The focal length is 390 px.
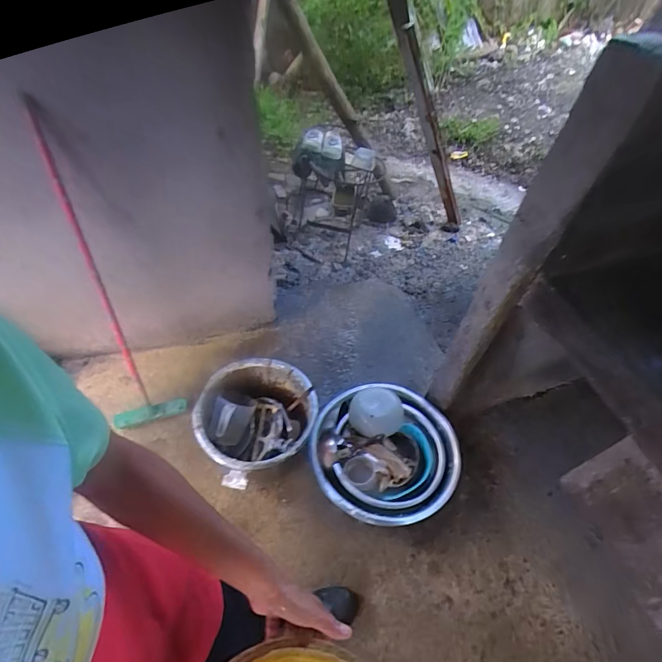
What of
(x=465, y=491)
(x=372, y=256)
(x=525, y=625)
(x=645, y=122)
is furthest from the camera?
(x=372, y=256)

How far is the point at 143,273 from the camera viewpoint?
4.610 ft

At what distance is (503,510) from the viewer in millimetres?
1253

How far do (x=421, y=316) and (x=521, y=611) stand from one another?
3.691ft

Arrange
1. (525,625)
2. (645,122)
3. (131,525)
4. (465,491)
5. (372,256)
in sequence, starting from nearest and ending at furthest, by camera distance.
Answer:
(131,525), (645,122), (525,625), (465,491), (372,256)

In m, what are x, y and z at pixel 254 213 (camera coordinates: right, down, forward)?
(-0.272, -0.418, 1.390)

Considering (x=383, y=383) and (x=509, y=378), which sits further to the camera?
(x=383, y=383)

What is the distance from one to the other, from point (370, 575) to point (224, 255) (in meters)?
1.196

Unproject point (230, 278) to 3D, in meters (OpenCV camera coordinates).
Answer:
(-0.410, -0.215, 1.601)

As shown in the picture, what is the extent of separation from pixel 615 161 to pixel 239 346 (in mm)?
1403

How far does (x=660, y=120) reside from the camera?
611mm

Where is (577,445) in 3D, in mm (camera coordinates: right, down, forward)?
(806, 373, 1282)

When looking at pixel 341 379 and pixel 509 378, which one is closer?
pixel 509 378

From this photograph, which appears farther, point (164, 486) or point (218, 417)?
point (218, 417)

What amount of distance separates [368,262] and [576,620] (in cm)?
165.8

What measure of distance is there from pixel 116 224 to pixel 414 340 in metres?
1.213

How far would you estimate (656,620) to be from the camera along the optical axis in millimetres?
798

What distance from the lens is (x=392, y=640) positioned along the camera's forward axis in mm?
1029

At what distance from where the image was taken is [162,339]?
155.4cm

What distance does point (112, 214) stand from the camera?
1.256 metres

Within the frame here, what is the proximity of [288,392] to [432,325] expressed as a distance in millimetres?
788

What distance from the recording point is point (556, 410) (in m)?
1.372

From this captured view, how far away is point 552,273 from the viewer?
2.752 feet
